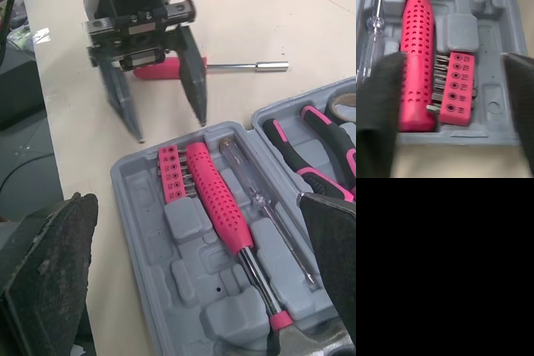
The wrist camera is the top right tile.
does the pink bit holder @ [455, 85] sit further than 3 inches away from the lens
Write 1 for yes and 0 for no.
1
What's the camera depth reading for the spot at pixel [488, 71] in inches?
6.3 inches
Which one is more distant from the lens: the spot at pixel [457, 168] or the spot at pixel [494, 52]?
the spot at pixel [494, 52]
